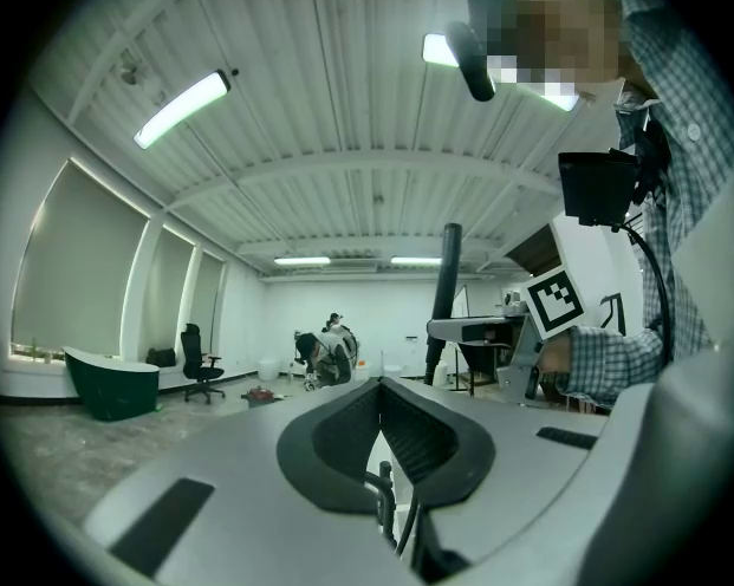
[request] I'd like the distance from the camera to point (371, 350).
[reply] Approximately 425.7 centimetres
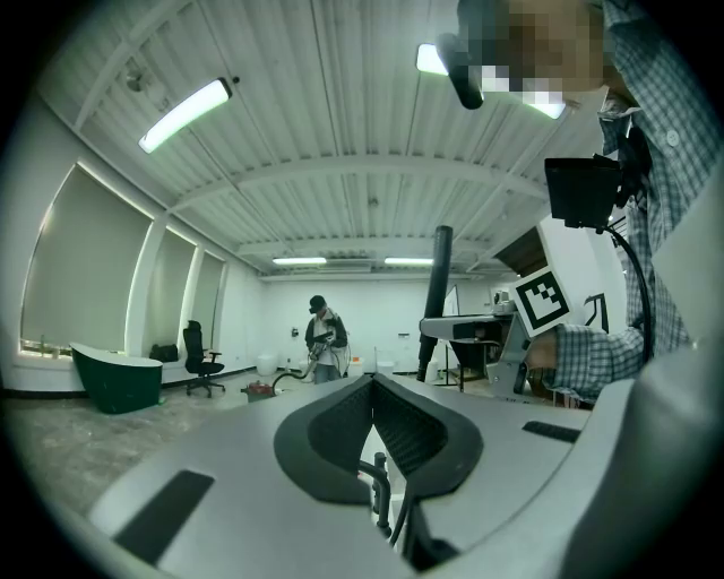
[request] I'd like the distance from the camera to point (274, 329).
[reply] Approximately 434.2 centimetres
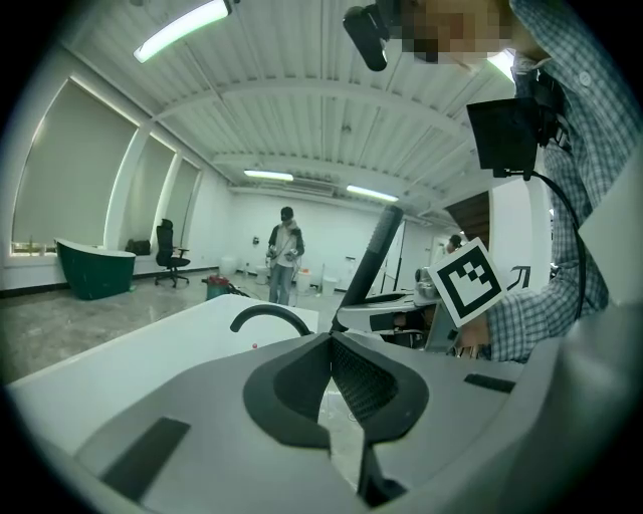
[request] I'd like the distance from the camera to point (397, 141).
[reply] Approximately 191.0 centimetres
